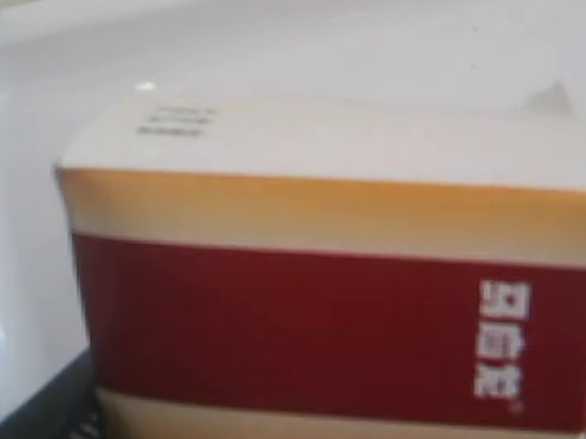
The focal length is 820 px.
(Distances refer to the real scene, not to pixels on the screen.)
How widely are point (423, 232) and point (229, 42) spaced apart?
0.353 feet

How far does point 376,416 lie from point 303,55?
105 millimetres

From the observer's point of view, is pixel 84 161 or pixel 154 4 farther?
pixel 154 4

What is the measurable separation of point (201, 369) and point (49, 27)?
4.15 inches

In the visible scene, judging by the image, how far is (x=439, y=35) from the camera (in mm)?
178

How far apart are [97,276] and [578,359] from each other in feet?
0.167

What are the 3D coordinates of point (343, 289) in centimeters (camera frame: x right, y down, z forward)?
(0.5, 0.7, 8.5)

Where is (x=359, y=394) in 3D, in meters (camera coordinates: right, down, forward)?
(0.007, 0.019, 0.090)

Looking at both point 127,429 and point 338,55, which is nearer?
point 127,429

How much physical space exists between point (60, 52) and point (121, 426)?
0.340ft

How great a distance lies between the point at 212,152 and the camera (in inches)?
3.35

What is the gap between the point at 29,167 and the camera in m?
0.182

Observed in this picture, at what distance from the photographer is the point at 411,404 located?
0.295 feet

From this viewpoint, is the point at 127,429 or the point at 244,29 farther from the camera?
the point at 244,29

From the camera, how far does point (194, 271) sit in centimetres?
8.5

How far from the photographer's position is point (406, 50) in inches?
7.02

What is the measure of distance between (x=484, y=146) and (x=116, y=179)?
3.9 centimetres

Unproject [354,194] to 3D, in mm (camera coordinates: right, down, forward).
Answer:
(6, -2, 80)

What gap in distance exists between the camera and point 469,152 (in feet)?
0.285

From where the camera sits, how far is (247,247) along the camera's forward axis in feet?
0.275

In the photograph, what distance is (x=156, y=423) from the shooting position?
0.306ft
